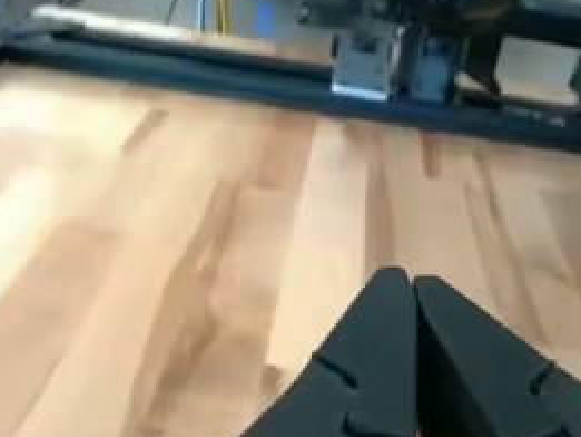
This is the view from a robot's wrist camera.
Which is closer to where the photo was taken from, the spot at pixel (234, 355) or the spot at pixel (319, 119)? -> spot at pixel (234, 355)
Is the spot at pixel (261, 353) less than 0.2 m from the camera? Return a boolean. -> false
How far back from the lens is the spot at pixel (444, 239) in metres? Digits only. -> 0.454
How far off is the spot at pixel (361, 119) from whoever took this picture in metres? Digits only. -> 0.608
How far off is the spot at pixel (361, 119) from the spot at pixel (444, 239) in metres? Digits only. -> 0.186
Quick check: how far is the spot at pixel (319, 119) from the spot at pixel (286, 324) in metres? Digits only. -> 0.269
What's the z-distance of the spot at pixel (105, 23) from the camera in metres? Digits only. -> 0.696
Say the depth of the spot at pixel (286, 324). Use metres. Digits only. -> 0.365
